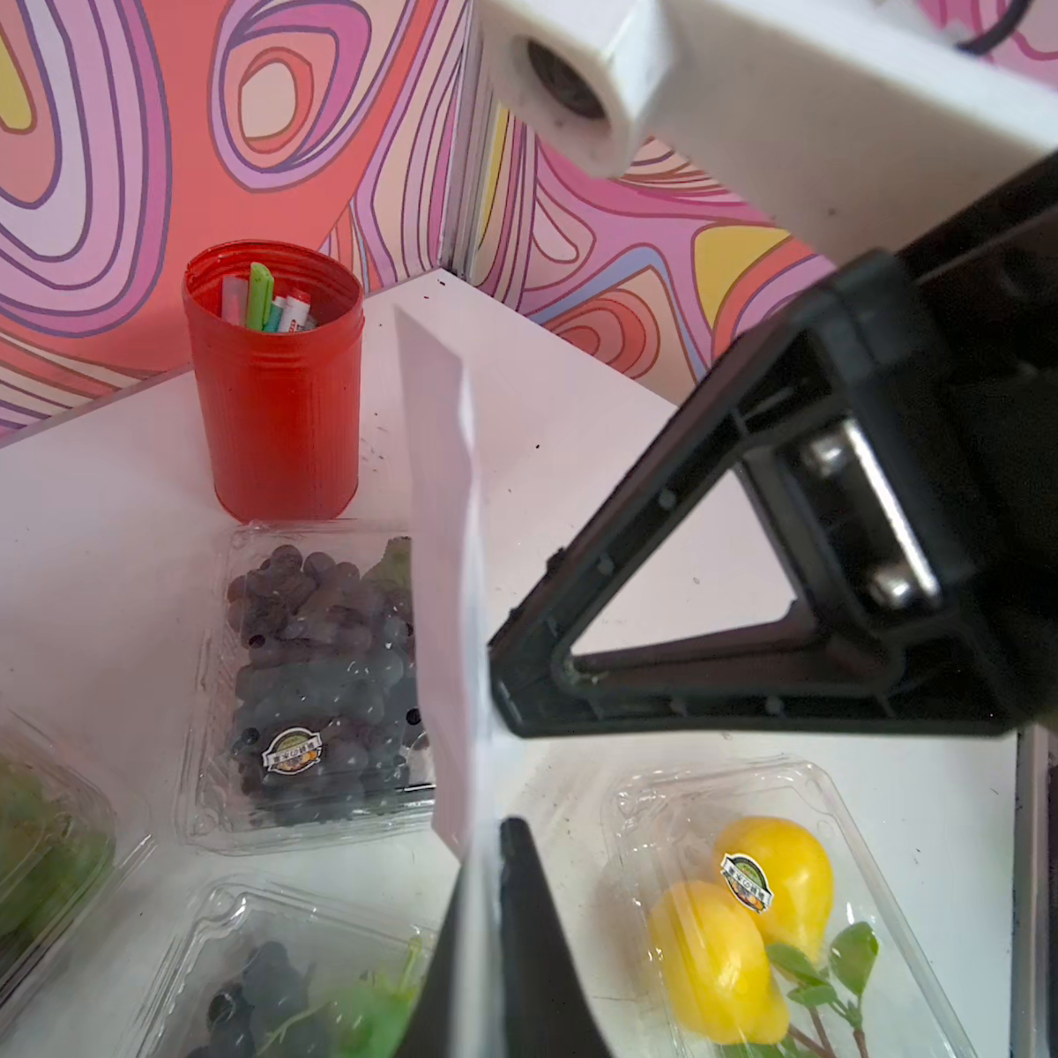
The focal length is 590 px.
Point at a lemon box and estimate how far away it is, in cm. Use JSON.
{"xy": [763, 905], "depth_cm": 27.2}
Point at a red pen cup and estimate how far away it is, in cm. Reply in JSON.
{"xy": [279, 413], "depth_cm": 37.3}
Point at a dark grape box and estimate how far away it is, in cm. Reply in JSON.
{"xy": [318, 677], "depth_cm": 29.6}
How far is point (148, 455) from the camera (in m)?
0.463
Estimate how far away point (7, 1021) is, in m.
0.219
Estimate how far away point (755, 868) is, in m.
0.275
